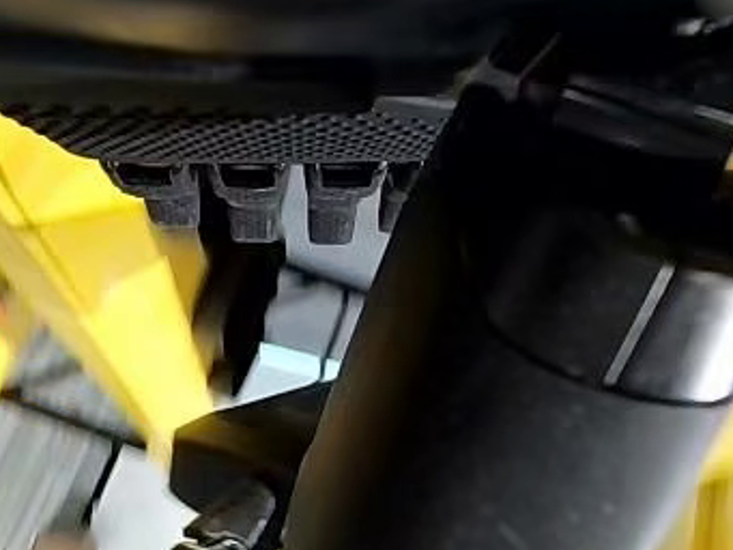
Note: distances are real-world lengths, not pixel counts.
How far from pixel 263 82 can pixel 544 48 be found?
0.025 metres

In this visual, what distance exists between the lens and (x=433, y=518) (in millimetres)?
74

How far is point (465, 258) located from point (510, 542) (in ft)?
0.110

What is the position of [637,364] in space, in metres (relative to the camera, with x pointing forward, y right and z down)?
(0.063, 0.025, 0.008)

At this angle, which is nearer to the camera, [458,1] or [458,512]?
[458,1]

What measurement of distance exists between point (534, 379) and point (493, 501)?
16 mm

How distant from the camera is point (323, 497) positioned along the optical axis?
8.5cm

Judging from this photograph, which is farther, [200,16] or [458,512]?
[458,512]

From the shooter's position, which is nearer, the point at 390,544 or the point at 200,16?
the point at 200,16

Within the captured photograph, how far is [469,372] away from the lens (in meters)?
0.067

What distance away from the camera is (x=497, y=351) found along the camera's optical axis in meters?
0.065

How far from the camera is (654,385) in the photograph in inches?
2.49

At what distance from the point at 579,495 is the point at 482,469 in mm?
10

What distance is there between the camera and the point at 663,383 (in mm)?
63

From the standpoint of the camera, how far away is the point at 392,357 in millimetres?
72

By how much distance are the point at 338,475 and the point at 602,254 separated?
43 mm

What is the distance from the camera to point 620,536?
7.2 cm

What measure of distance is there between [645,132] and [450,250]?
2.0 cm

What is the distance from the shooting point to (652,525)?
74 mm

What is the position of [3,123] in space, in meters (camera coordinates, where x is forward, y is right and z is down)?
(0.303, -0.176, -0.074)

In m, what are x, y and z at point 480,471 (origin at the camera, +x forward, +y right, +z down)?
(0.071, 0.012, 0.021)
